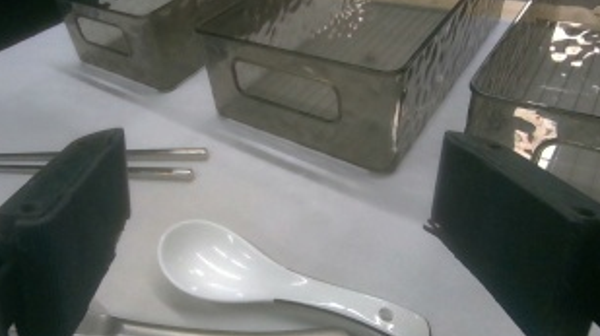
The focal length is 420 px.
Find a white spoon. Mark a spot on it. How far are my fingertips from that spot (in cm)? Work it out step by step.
Where the fingertips would meet: pixel (275, 149), depth ≈ 11.2 cm
White spoon: pixel (212, 265), depth ≈ 21.9 cm
Forward = object depth − fingertip depth = 21.9 − 11.2 = 10.7 cm
Right of the fingertips ≈ -2.4 cm
Down from the fingertips ≈ 6.7 cm
Distance = √(forward² + right² + down²) = √(10.7² + (-2.4)² + 6.7²) = 12.9 cm
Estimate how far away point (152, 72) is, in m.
0.383
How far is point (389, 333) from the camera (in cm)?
18.2
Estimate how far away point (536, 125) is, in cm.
18.7
